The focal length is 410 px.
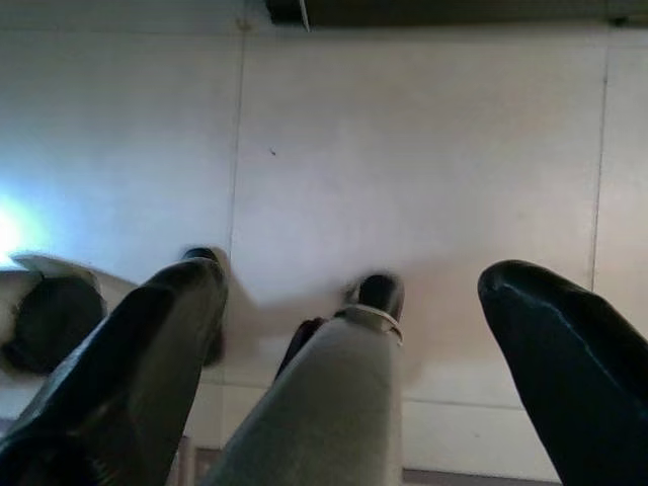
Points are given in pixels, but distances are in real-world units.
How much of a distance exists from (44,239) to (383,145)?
1.860ft

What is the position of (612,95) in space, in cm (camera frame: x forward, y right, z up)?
(59.9, 42.7, 20.9)

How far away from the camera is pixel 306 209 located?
0.64 m

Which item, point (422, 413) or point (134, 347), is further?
point (422, 413)

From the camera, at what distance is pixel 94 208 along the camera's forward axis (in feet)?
2.19

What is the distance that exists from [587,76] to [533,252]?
271 mm

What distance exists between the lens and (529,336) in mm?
82

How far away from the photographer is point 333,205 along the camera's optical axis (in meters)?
0.64

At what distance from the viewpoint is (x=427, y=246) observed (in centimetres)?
62.7

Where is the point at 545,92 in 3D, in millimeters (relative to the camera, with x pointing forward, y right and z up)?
(606, 332, 216)

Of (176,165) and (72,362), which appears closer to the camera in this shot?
(72,362)

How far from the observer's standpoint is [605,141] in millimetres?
602

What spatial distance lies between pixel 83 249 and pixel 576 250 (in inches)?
30.39

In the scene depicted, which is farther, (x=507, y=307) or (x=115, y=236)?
(x=115, y=236)

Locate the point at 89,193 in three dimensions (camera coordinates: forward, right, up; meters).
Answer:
(0.668, -0.379, 0.072)

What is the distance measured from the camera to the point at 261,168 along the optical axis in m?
0.65

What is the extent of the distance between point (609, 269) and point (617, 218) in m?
0.08

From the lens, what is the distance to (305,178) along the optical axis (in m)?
0.64

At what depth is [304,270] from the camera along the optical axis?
64.3 centimetres

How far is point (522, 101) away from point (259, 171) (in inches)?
16.22

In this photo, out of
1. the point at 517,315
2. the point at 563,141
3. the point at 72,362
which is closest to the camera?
the point at 72,362

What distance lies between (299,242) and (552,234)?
0.38 metres

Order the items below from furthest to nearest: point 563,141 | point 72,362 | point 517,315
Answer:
point 563,141 → point 517,315 → point 72,362
